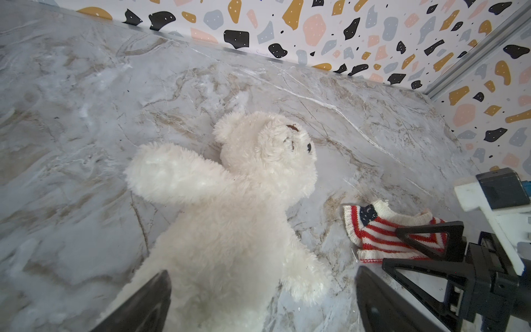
- finger-to-teddy bear at [231, 248] gap: 0.052 metres
